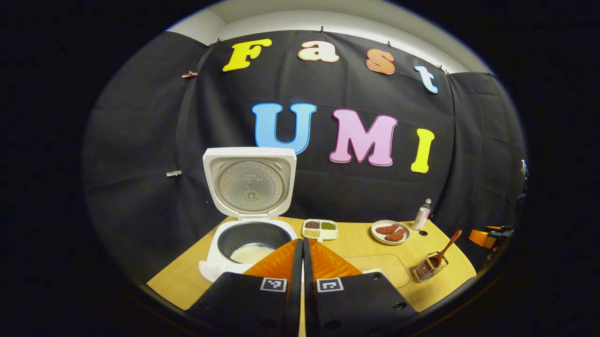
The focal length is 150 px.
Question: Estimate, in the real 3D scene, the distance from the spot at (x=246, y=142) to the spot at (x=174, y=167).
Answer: Just about 49.9 cm.

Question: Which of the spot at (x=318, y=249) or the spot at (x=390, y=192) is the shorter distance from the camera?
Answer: The spot at (x=318, y=249) sits closer.

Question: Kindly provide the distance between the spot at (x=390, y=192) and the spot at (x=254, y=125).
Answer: Around 85.2 cm.

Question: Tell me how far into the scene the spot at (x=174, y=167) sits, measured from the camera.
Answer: It's 66.5 cm away.

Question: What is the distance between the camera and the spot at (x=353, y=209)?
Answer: About 76.8 cm from the camera.

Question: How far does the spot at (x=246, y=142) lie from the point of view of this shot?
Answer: It's 74.8 cm away.

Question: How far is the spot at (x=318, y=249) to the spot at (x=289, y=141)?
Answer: Just about 66.9 cm.

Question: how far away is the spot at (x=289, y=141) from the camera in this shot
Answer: Maybe 73.3 cm.

